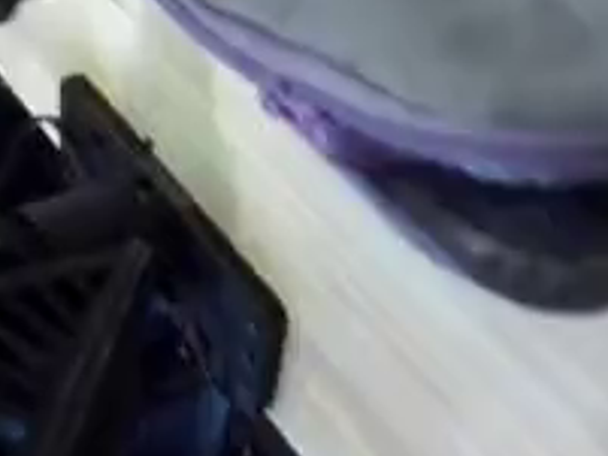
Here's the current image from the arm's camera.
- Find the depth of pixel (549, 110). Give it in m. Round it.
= 0.20
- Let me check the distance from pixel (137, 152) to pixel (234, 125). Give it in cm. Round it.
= 9
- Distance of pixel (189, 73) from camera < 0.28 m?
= Nope
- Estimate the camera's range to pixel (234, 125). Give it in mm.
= 473
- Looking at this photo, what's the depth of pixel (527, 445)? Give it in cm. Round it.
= 37
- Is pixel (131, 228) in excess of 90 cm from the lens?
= Nope
